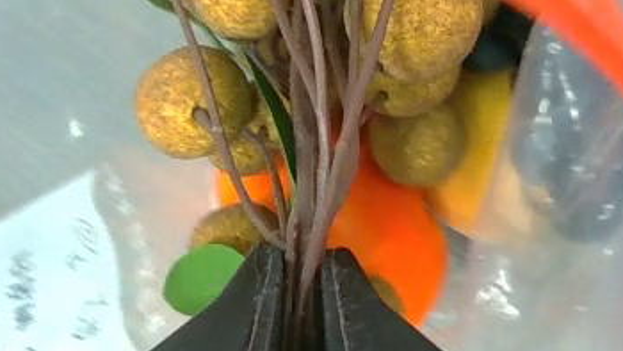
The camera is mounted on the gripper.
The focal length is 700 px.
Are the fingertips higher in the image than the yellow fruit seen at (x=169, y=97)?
No.
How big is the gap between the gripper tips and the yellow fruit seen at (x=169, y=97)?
That's about 4.5 centimeters.
